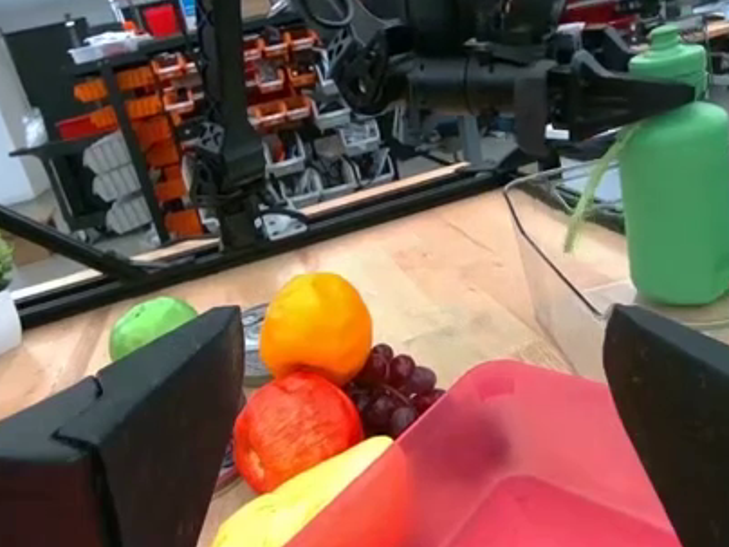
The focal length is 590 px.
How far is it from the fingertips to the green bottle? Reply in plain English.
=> It's 35.2 centimeters.
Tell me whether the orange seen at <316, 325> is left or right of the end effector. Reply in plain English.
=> Going by the photo, left.
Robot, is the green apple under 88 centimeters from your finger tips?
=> Yep.
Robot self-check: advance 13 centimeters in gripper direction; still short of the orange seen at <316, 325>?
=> Yep.
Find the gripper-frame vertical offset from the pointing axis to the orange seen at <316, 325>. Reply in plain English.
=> It's 11.8 centimeters down.
